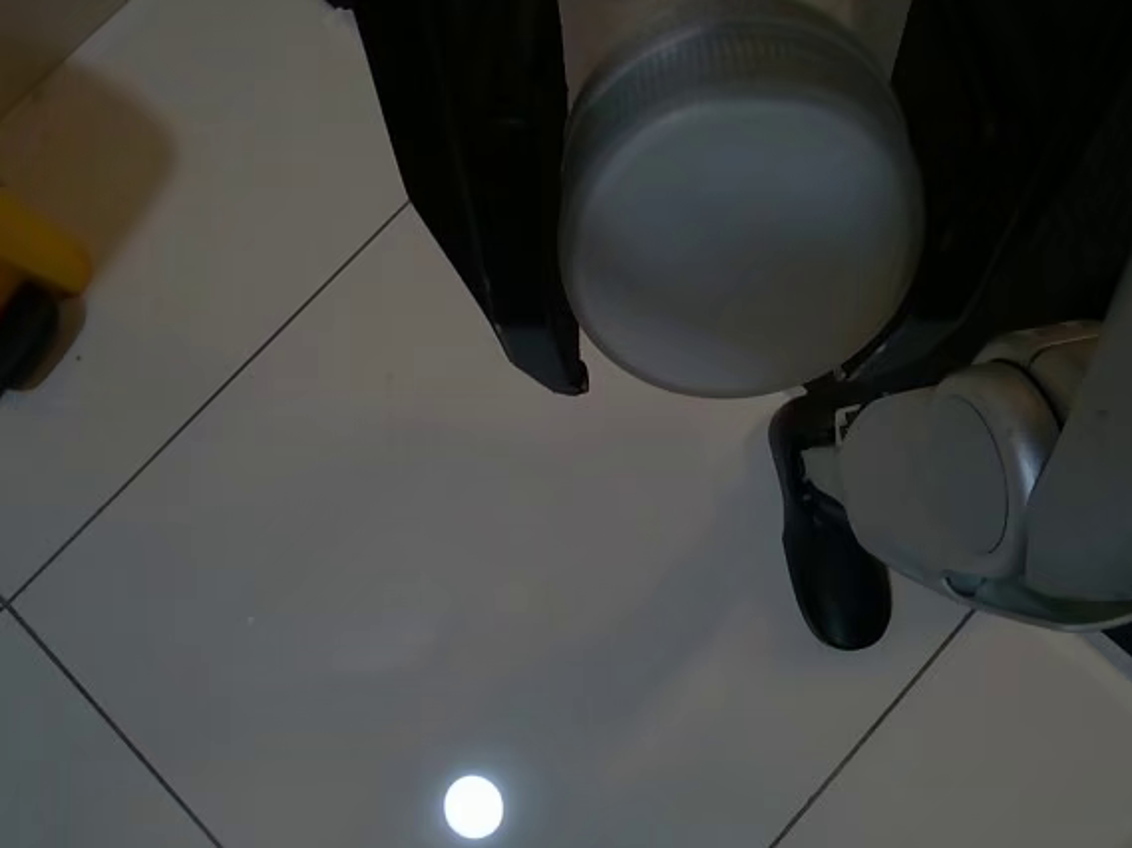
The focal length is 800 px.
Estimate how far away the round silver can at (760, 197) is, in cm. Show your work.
Real size: about 3.5 cm
Endpoints: (564, 197), (922, 197)
Apparent size = 922 - 564 = 358 px
Depth = focal length * real size / apparent size = 800 * 3.5 / 358 = 7.8 cm
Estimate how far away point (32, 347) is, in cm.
62.9
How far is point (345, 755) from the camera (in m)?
0.568
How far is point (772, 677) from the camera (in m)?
0.559
